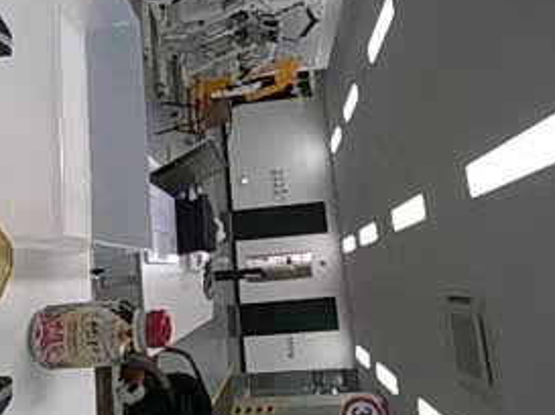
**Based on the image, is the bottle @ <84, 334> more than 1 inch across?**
Yes

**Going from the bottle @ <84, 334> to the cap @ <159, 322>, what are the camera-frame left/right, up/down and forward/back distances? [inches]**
2.7 inches to the right / 0.3 inches up / 0.8 inches forward

